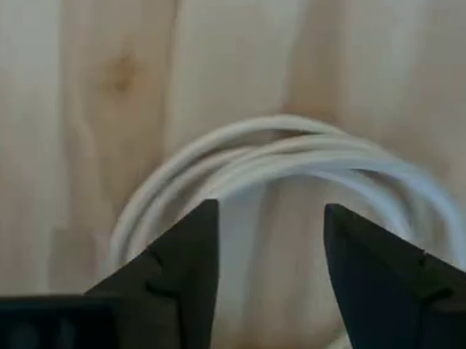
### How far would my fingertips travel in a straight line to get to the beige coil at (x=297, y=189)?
approximately 63 mm

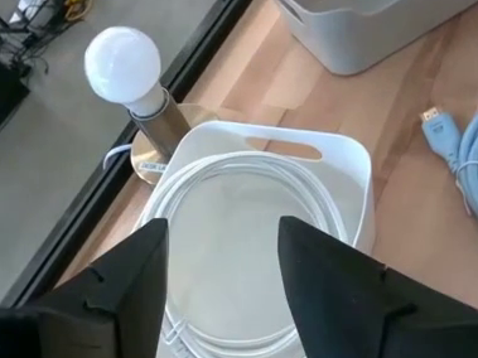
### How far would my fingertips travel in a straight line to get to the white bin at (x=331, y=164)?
approximately 179 mm

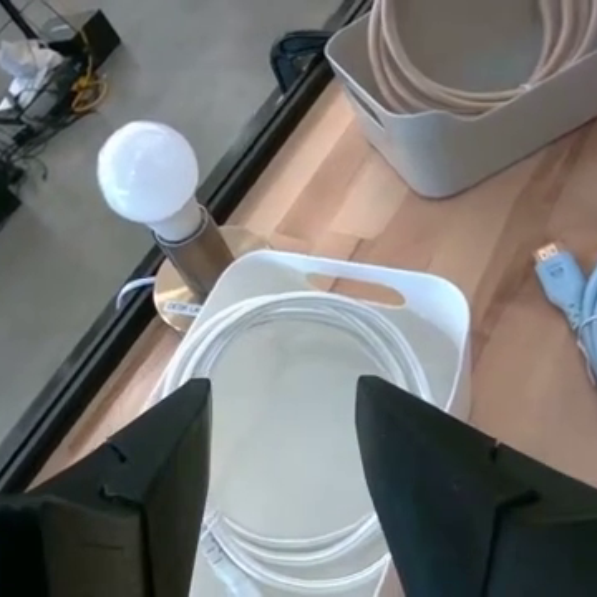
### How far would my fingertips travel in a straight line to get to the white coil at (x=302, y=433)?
approximately 217 mm

